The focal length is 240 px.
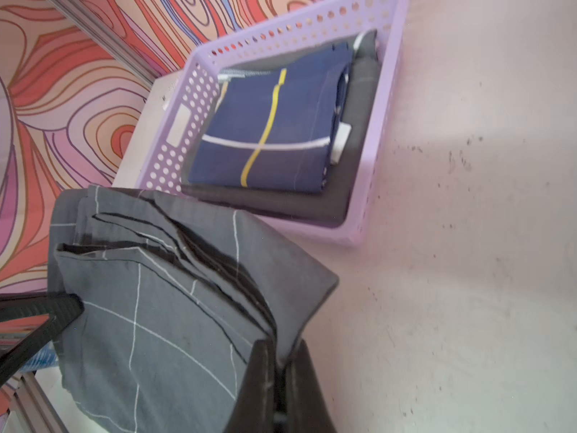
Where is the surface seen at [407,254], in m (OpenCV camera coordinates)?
(0.116, 0.034, 0.237)

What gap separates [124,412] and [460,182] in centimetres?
34.6

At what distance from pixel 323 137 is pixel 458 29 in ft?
0.688

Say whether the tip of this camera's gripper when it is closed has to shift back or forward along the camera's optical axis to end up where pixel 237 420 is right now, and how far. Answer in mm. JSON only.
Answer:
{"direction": "back", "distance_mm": 35}

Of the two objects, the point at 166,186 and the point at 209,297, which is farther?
the point at 166,186

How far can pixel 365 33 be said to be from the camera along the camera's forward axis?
287 millimetres

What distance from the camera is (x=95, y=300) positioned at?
19.2 cm

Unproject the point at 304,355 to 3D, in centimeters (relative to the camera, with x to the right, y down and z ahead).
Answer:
(0.5, 4.4, 8.2)

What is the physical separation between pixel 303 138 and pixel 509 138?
0.199 m

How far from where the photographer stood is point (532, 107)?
22.7 centimetres

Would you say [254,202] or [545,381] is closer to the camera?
[545,381]

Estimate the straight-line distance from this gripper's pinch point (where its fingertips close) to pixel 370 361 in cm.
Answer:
16.7

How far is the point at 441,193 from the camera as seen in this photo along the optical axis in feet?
0.786

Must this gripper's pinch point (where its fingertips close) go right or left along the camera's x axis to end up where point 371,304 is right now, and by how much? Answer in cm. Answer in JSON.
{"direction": "right", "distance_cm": 8.2}

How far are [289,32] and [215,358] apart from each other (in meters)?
0.356

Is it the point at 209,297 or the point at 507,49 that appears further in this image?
the point at 507,49

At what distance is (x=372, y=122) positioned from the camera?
0.204m

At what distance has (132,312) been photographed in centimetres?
17.6

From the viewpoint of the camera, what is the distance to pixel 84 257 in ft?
0.624

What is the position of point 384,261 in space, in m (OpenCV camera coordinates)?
(0.097, 0.042, 0.245)

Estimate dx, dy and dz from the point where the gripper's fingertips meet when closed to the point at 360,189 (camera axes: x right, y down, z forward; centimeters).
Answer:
(5.6, -7.1, 9.7)

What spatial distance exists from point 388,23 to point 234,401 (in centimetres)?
35.8

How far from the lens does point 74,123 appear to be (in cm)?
56.4

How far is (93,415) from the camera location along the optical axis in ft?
0.675

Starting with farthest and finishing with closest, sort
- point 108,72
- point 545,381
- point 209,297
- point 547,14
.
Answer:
point 108,72 > point 547,14 > point 545,381 > point 209,297

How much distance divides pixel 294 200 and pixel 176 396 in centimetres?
19.0

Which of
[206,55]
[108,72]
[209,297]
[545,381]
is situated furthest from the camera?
[108,72]
